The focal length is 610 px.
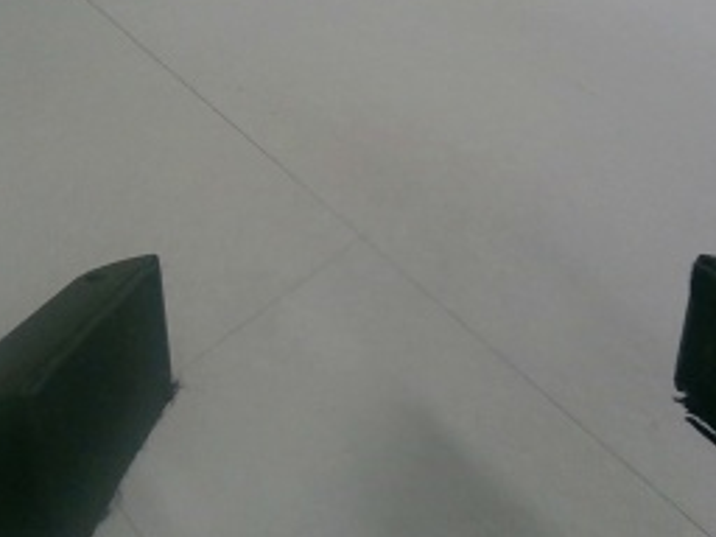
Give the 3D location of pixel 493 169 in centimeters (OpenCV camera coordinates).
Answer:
(4.5, -3.3, 20.1)

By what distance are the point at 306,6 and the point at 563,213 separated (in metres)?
0.136

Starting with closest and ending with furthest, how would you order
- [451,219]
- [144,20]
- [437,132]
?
[451,219], [437,132], [144,20]

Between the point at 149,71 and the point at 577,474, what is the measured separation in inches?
7.53

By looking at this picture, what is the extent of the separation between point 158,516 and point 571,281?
0.125 m

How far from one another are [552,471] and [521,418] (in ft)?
0.047

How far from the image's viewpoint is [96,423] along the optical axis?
0.247 ft

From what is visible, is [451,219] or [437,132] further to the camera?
[437,132]

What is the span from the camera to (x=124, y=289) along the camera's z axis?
8.3 cm

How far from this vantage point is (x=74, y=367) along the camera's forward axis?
0.070 metres

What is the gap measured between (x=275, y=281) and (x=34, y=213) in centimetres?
7.6

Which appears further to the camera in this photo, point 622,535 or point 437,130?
point 437,130

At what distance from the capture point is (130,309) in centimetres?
8.4

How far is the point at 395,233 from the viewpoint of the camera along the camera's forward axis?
7.25 inches

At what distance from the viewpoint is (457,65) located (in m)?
0.230

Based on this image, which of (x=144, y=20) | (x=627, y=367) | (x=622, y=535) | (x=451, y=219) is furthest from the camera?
(x=144, y=20)

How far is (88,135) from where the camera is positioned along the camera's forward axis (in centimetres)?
20.1

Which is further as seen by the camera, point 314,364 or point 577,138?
point 577,138

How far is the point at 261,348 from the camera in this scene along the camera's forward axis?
16.1 centimetres

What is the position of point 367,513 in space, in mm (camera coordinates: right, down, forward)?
(2, 55, 139)

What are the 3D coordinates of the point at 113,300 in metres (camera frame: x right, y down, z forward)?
(-0.032, 0.004, 0.080)

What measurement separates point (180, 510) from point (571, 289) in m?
0.119

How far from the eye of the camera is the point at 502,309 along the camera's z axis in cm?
17.1
